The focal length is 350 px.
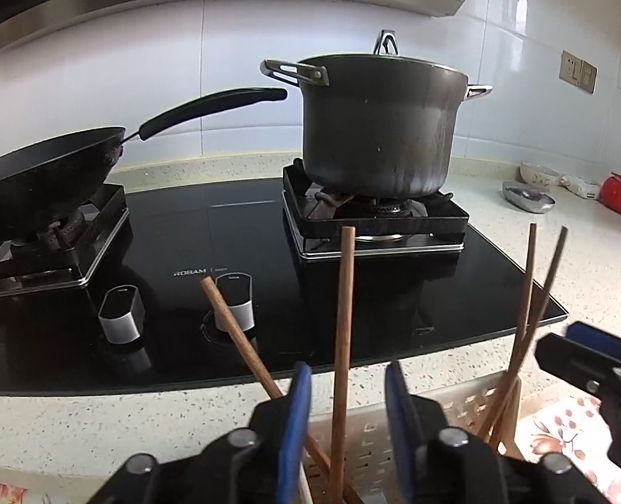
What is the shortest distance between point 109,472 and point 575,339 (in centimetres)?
29.1

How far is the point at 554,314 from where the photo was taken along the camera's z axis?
0.993 ft

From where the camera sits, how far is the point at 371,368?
0.25 m

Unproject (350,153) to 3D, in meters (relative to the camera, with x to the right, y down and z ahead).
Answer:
(0.040, -0.104, 0.350)

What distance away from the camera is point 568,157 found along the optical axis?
813mm

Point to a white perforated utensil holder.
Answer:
(455,407)

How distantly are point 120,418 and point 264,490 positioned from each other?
0.21m

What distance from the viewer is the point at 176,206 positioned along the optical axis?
1.700 ft

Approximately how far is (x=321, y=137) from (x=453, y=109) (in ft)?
0.50

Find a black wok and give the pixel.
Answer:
[31,182]

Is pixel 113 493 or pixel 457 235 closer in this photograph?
pixel 113 493

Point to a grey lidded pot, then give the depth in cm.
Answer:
[378, 126], 32.8 cm

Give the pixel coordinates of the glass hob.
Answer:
(216, 233)

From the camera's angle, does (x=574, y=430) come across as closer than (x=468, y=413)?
No

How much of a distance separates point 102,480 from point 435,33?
86.3 cm

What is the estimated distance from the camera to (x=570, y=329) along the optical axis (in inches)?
5.57

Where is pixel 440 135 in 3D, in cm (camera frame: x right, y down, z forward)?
(13.9, -13.1, 34.6)

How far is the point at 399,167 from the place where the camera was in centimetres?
34.4

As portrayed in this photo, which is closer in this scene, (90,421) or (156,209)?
(90,421)

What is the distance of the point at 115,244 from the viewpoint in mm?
417

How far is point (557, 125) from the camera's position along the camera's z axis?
754 mm

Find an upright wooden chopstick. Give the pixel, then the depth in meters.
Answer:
(342,345), 0.142 meters
